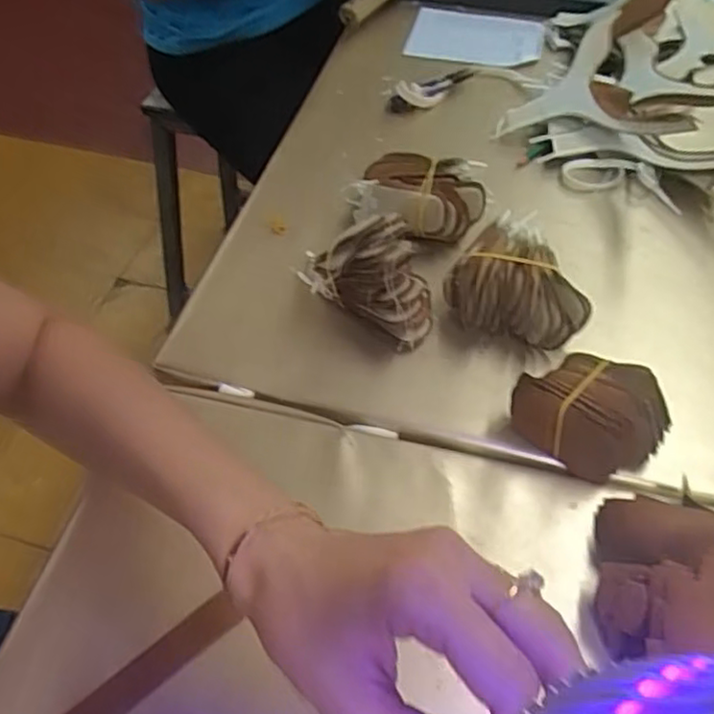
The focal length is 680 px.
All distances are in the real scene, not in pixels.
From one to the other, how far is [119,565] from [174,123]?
775 mm

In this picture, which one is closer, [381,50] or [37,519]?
[381,50]

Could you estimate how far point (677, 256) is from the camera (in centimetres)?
54.5

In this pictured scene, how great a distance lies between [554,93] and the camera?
60.8 cm

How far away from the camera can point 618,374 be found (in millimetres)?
409

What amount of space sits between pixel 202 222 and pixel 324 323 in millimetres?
1099

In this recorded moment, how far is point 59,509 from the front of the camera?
1107mm

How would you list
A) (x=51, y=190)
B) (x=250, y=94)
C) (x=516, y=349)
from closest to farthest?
(x=516, y=349) → (x=250, y=94) → (x=51, y=190)

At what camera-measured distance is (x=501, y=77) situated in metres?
0.668

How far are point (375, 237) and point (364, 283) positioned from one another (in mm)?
31

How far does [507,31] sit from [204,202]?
0.931 m

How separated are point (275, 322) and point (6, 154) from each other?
1368 millimetres

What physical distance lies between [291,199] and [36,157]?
1.254 m

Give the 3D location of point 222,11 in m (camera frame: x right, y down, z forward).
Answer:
(-0.163, -0.418, 0.823)

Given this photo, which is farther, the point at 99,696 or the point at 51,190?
the point at 51,190

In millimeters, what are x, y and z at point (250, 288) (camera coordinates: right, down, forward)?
(-81, -53, 520)

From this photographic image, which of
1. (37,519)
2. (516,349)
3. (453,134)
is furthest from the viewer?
(37,519)

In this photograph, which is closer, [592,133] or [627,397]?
[627,397]

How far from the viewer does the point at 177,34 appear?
85.1 cm

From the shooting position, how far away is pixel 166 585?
1.239 ft

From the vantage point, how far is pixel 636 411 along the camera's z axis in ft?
1.293

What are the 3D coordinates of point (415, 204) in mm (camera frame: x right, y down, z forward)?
(44, -116, 518)

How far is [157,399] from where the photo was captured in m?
0.343
